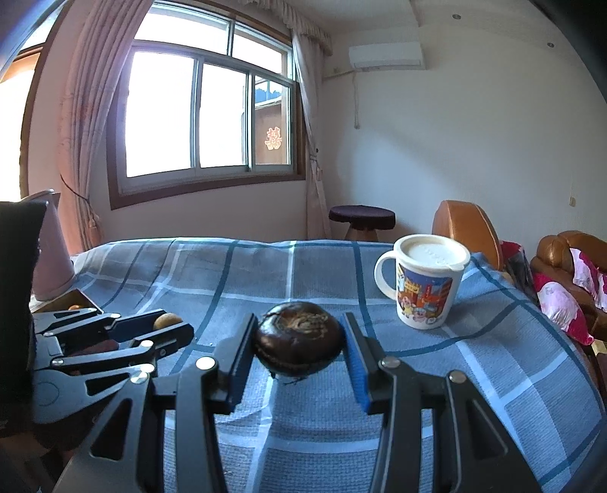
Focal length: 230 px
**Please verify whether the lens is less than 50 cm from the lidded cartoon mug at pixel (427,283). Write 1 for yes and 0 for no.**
1

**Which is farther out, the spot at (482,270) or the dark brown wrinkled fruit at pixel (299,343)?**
The spot at (482,270)

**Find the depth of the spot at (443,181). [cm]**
183.4 cm

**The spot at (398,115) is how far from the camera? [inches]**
72.8 in

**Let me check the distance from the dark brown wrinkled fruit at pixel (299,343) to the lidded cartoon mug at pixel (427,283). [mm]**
190 mm

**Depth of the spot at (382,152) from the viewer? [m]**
2.097 m

